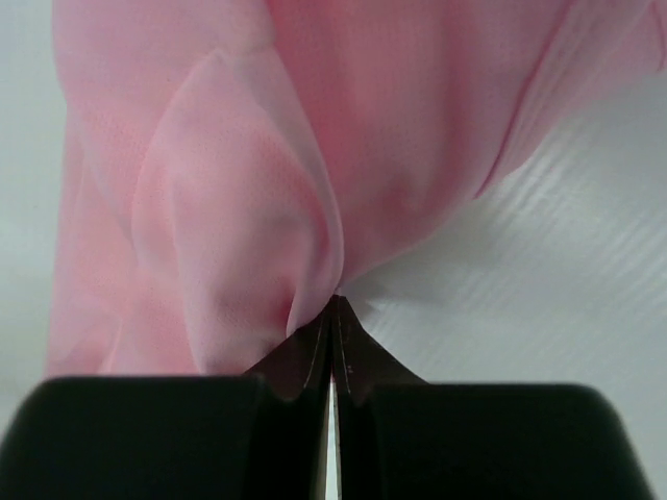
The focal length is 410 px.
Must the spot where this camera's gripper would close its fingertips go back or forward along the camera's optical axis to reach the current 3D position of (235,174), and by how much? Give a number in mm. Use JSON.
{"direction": "back", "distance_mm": 22}

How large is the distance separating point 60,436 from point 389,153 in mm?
110

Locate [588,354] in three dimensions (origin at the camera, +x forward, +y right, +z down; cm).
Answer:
(13.8, 8.7, 3.4)

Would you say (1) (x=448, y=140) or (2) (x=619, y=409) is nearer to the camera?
(1) (x=448, y=140)

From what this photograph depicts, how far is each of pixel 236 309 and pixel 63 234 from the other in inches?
3.61

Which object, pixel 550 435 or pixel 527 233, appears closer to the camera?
pixel 550 435

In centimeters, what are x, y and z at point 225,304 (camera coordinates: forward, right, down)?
(13.8, -3.7, 1.7)

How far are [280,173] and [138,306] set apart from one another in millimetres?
100

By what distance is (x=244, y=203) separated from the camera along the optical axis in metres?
0.128

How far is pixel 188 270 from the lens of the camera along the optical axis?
0.455 feet

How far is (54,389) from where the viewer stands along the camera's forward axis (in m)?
0.033

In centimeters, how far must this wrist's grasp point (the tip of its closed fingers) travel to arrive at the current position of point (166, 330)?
8.1

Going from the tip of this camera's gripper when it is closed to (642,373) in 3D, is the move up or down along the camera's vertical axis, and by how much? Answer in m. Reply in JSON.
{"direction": "down", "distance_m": 0.022}

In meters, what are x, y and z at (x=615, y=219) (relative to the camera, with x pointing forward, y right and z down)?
(0.115, 0.080, -0.010)

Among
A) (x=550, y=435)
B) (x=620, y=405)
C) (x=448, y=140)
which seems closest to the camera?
(x=550, y=435)

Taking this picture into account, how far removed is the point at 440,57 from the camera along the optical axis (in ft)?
0.358

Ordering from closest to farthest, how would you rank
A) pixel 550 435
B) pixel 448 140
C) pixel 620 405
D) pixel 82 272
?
1. pixel 550 435
2. pixel 448 140
3. pixel 620 405
4. pixel 82 272

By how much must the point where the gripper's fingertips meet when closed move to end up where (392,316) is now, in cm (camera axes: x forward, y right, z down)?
(0.1, 2.3, 0.5)

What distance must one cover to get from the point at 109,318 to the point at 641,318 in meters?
0.211

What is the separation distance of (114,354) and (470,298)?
0.551ft

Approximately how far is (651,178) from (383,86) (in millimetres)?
77

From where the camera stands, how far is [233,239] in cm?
13.1

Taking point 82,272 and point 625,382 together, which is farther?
point 82,272

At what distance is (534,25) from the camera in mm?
101

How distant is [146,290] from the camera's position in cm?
17.3

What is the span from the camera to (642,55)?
9.9 centimetres

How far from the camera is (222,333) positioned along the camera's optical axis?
5.61 inches
